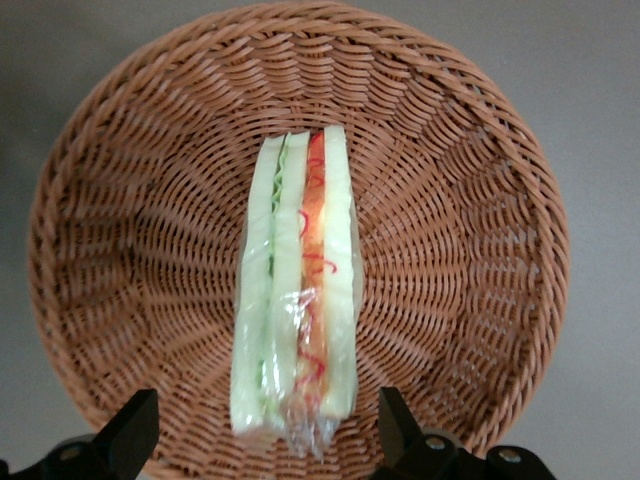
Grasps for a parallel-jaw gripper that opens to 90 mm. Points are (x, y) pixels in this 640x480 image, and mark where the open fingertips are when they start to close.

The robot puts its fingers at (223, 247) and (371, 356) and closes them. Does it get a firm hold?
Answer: No

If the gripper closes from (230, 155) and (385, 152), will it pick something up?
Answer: No

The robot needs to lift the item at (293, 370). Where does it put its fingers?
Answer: [[206, 300], [392, 307]]

